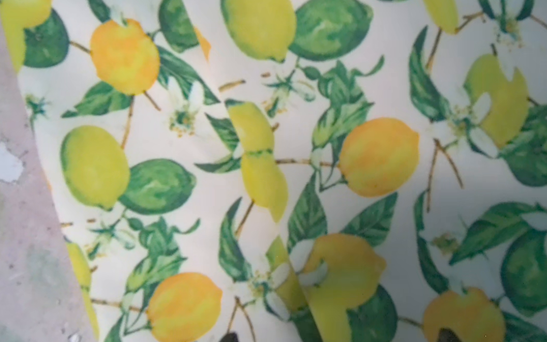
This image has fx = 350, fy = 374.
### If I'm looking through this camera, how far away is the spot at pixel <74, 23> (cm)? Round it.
13 cm

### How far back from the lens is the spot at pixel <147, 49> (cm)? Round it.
12 cm

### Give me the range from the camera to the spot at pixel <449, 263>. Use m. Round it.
0.11 m

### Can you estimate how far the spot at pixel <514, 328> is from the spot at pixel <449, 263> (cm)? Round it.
3 cm

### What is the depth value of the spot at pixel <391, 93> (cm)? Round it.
11 cm

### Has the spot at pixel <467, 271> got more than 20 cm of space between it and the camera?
no

